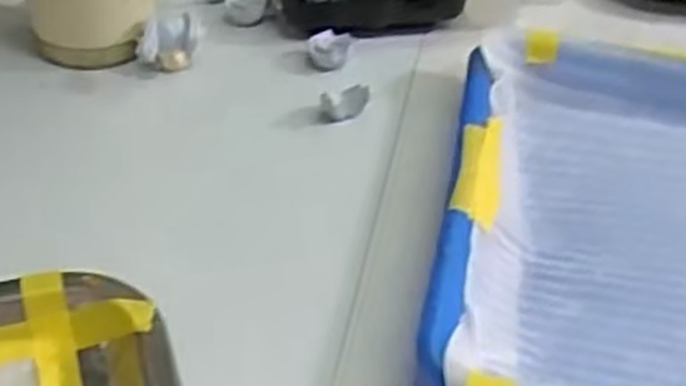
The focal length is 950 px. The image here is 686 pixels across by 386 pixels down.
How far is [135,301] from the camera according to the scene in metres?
0.359

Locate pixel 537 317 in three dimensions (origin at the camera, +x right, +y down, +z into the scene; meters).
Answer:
(0.078, 0.050, 0.384)

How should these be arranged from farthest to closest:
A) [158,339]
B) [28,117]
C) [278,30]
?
[278,30] > [28,117] > [158,339]

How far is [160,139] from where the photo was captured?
483 millimetres

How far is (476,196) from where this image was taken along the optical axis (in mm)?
406

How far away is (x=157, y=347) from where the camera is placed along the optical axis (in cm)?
34.5

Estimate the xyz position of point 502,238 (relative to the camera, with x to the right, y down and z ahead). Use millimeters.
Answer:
(69, 20, 416)

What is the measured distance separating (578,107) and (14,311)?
11.53 inches

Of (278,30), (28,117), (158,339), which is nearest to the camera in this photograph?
(158,339)

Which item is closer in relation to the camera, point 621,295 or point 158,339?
point 158,339

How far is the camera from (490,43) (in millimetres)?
495

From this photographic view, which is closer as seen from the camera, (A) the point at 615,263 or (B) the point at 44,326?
(B) the point at 44,326

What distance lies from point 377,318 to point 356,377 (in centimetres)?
3.1

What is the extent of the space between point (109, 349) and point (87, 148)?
152 millimetres

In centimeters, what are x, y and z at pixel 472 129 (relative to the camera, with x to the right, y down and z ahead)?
(5.9, -2.9, 43.9)

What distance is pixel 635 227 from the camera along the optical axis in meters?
0.428

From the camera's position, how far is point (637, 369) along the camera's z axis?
0.364 metres

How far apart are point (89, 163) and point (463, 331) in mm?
219

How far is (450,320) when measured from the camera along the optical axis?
13.82 inches

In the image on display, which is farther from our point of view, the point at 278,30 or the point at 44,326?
the point at 278,30

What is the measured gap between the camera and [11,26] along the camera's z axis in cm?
55.3

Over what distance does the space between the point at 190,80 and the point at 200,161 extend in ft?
0.208

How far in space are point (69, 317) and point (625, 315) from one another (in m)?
0.221
